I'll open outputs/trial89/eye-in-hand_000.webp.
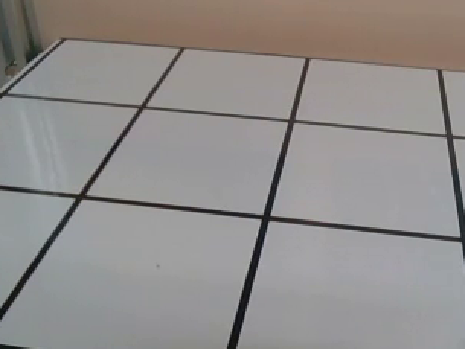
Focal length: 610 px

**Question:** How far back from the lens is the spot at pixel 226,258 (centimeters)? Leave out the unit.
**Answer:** 28.4

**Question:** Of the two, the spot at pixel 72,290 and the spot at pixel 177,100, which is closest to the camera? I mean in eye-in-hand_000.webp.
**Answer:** spot at pixel 72,290

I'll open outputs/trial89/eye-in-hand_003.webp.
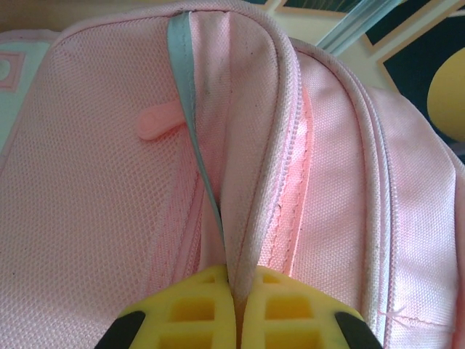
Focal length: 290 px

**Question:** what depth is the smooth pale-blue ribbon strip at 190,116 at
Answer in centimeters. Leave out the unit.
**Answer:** 10.8

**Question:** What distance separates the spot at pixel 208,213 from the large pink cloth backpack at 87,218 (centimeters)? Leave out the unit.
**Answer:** 4.8

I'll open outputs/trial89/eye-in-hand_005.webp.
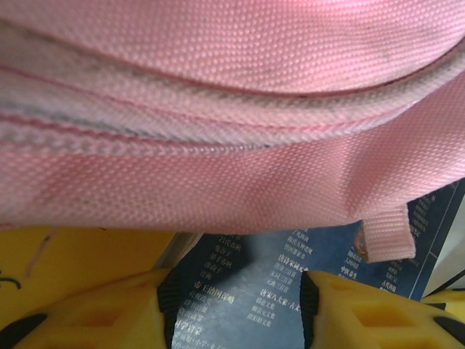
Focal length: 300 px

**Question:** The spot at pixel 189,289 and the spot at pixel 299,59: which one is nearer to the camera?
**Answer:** spot at pixel 299,59

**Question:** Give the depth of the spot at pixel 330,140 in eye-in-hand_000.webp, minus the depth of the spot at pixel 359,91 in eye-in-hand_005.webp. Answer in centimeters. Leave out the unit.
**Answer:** 29.9

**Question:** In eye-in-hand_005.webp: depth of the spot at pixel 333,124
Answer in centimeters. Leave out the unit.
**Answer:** 7.0

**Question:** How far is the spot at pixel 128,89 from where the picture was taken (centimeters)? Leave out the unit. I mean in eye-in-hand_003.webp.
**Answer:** 11.7

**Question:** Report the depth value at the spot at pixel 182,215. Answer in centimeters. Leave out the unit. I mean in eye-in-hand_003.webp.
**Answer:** 10.8

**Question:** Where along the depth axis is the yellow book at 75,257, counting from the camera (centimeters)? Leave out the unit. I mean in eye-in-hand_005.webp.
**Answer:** 7.8

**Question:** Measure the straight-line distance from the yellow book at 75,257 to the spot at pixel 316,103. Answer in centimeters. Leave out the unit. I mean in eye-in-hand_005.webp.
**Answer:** 7.2

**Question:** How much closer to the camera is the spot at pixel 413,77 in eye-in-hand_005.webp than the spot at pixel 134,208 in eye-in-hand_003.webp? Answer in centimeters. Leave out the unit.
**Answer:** 3.8

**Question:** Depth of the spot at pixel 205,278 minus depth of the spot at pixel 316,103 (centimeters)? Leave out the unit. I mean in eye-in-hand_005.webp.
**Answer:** 3.7

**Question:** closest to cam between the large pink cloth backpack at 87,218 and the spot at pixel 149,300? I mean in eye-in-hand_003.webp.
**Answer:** spot at pixel 149,300

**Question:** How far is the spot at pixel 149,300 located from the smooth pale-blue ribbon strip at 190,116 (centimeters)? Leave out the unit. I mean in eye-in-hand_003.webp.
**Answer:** 6.6

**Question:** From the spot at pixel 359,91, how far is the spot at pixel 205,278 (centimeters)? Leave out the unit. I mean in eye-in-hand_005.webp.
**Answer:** 7.5

